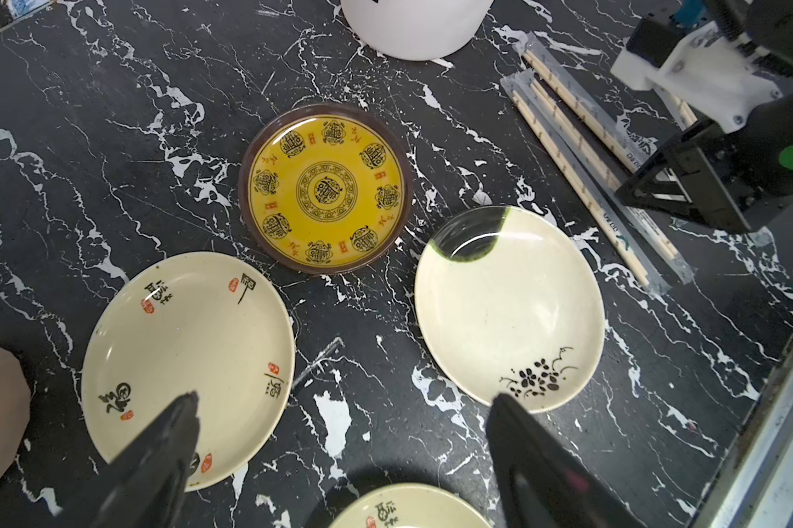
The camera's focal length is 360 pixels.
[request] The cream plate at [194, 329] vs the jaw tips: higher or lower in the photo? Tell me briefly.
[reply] In the photo, the cream plate at [194, 329] appears higher than the jaw tips.
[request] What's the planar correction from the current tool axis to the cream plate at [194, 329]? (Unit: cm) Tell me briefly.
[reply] Move the gripper 11.6 cm left and 11.1 cm down.
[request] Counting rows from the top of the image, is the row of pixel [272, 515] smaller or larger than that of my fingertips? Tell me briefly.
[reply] The row number is larger for pixel [272, 515].
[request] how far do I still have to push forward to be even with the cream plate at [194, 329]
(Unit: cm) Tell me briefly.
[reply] About 14.5 cm, forward only.
